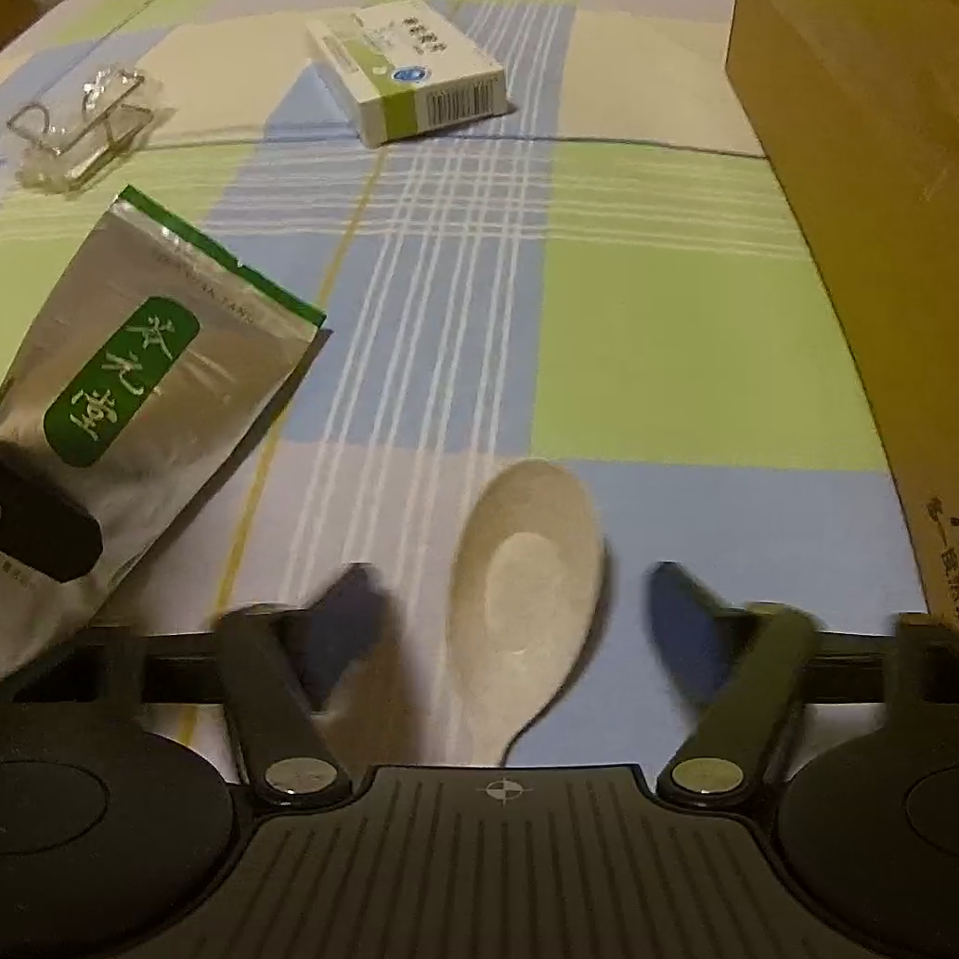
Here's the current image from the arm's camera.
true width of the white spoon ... 31 mm.
